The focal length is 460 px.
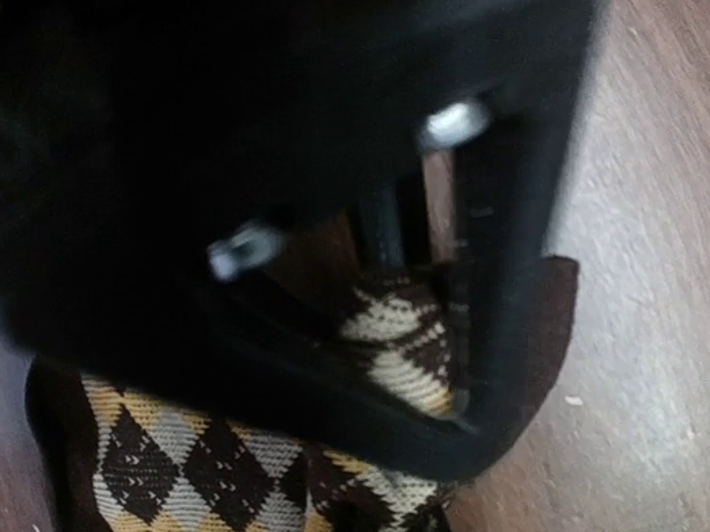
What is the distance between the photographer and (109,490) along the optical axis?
0.123 m

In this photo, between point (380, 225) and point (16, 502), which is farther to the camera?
point (16, 502)

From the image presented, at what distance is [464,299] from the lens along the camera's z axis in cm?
6.4

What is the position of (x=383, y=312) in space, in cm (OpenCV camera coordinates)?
(0.5, 0.8, 7.6)

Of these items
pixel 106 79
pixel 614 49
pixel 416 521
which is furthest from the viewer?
pixel 614 49

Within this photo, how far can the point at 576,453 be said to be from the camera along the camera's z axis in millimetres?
94

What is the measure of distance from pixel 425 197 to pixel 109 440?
0.119m

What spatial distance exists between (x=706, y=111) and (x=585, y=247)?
54 millimetres

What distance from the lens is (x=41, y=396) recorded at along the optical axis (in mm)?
131

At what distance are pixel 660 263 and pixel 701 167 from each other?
29mm

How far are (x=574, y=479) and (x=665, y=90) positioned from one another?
103 millimetres

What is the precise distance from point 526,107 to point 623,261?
0.226ft

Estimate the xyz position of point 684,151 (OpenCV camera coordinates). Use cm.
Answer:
(8.3, -3.0, 9.2)

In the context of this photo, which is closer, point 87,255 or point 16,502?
point 87,255

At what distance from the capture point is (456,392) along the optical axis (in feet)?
0.233

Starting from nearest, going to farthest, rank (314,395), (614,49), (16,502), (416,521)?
(314,395) < (416,521) < (614,49) < (16,502)

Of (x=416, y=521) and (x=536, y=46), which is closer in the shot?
(x=536, y=46)

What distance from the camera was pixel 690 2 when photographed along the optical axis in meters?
0.093

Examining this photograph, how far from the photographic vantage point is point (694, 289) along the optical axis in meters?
0.090

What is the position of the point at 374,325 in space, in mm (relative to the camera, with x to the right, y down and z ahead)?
(3, 10, 75)

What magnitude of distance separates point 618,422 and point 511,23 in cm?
9.5

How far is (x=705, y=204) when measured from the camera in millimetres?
90

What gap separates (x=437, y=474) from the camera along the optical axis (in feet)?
0.243
